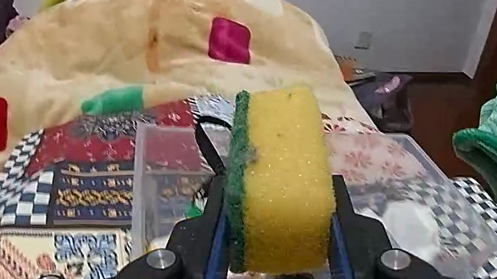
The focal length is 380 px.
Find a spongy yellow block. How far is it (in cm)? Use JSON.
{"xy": [288, 204], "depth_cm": 9.4}
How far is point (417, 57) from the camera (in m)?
2.085
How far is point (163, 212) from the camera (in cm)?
30.1
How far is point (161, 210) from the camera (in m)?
0.302
